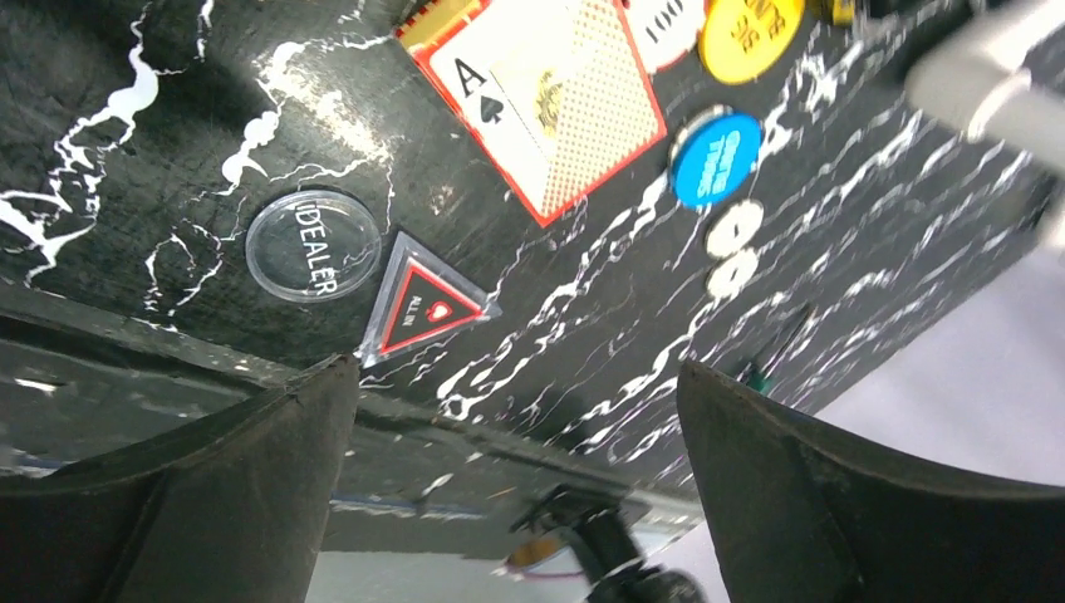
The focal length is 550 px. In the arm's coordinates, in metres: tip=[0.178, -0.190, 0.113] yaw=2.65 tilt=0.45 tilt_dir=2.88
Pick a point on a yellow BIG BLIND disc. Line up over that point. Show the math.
Yellow BIG BLIND disc: pixel (752, 25)
Where the gripper would land: (408, 188)
Gap right in the image: about 0.151 m
Gap up in the image: about 0.044 m
Image right, in the arm's axes = (cos(yaw), sin(yaw)) = (cos(2.65), sin(2.65)) = (-0.882, 0.472)
Image up, in the arm's axes = (-sin(yaw), cos(yaw)) = (-0.472, -0.882)
Move = gap right * image right + gap up * image up = 0.151 * (-0.882, 0.472) + 0.044 * (-0.472, -0.882) = (-0.154, 0.032) m
Target = tip + move = (0.178, -0.190) + (-0.154, 0.032) = (0.024, -0.158) m
Distance to move = sqrt((-0.154)^2 + 0.032^2) = 0.157 m
Already lined up (within 0.02 m)? 0.157 >= 0.02, so no
